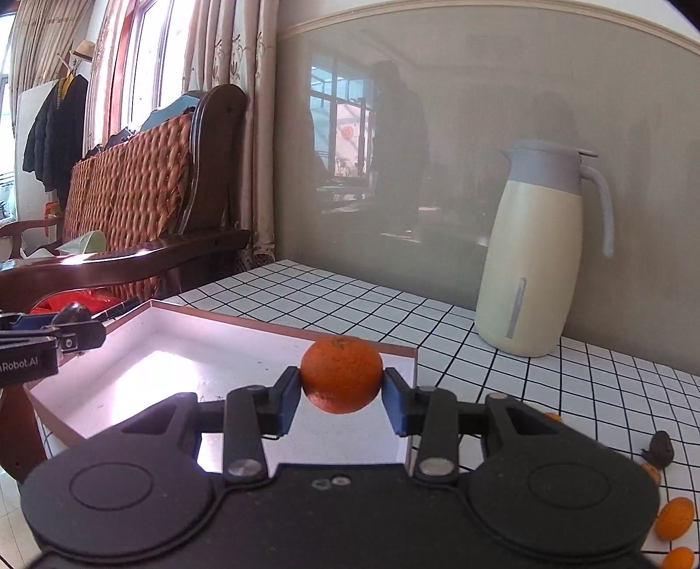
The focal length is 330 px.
1. The dimpled orange at pixel (341, 370) — depth (cm)?
About 12.5 centimeters from the camera.
2. Would the dimpled orange at pixel (341, 370) go between two walls 6 centimeters apart? Write 1 for yes and 0 for no.
1
